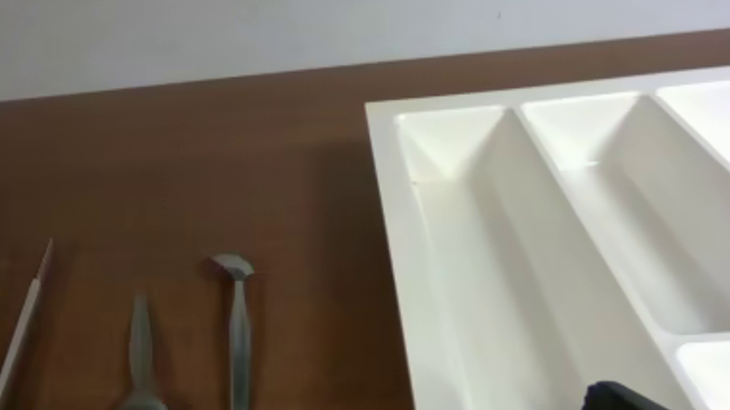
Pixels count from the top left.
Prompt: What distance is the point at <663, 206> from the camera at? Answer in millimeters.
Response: 391 millimeters

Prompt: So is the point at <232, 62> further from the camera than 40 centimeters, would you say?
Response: yes

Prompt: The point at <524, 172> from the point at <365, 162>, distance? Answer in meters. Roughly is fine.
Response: 0.12 meters

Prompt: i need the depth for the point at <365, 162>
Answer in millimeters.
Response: 458 millimeters

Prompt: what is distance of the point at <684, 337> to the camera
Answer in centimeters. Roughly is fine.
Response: 25 centimeters

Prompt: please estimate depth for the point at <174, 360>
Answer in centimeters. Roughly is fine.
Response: 31 centimeters

